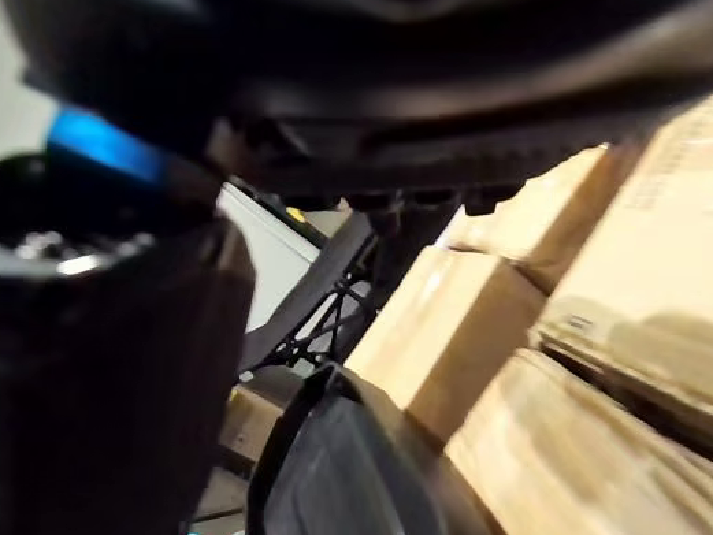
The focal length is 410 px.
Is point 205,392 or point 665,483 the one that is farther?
point 665,483

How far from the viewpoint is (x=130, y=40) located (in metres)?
0.048

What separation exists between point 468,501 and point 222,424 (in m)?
0.119

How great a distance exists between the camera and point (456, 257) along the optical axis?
0.314 meters

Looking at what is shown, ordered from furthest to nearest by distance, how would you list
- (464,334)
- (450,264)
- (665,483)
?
(450,264)
(464,334)
(665,483)

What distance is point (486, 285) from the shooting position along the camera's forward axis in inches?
9.84

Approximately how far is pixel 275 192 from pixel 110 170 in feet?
0.084

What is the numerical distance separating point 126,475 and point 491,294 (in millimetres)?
224

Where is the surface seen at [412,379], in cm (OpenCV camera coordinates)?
(3.4, 6.9, 25.1)

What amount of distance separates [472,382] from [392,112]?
8.35 inches

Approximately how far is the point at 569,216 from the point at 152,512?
24.5 cm

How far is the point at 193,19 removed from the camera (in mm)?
47

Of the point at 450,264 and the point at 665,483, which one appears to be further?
the point at 450,264

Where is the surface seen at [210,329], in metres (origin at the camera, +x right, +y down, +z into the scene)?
(-0.021, 0.009, 0.060)

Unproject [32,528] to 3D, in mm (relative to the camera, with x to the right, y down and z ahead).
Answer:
(-38, 31, 48)

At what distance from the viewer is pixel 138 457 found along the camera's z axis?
5.5 cm

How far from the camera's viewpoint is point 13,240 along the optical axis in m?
0.046

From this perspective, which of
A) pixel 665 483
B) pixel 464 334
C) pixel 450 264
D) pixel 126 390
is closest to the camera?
pixel 126 390

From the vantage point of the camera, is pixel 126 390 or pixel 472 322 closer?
pixel 126 390

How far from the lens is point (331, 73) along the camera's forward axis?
51 mm

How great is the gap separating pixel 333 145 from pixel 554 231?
8.43 inches

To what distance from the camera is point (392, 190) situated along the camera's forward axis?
0.074 m

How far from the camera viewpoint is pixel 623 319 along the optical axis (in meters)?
0.158
